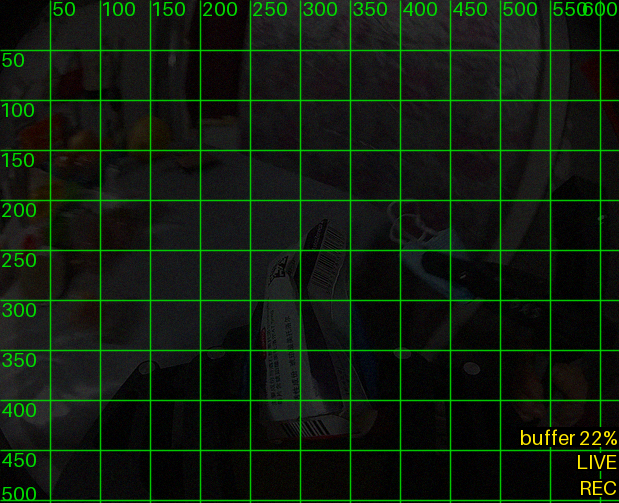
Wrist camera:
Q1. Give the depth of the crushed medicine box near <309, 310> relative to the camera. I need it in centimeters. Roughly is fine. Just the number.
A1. 10

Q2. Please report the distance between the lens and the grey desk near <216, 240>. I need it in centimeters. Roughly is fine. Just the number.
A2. 27

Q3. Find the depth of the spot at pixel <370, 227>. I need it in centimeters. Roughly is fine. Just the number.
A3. 31

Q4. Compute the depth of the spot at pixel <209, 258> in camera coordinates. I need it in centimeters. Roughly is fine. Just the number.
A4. 25

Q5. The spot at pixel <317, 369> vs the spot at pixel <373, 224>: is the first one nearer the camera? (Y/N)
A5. Y

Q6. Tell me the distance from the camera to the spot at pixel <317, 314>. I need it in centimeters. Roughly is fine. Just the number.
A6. 10

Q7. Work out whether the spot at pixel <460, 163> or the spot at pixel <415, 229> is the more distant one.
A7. spot at pixel <415, 229>

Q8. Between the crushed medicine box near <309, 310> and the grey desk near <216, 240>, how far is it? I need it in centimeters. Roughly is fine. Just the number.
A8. 21

